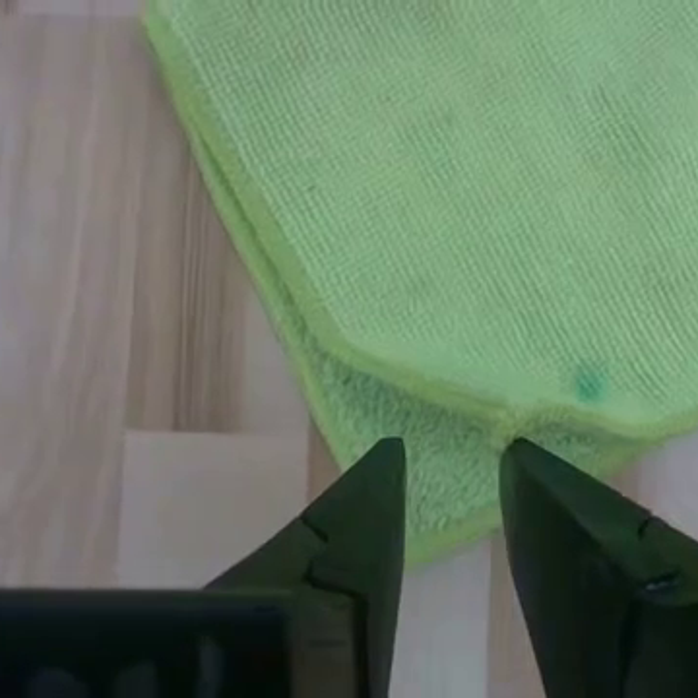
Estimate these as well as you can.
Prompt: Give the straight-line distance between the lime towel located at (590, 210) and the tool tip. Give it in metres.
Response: Approximately 0.077 metres.

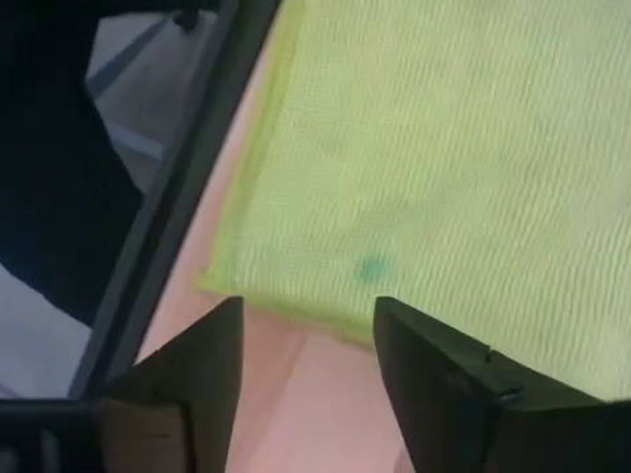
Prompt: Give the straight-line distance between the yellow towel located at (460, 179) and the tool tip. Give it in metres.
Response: Approximately 0.072 metres.

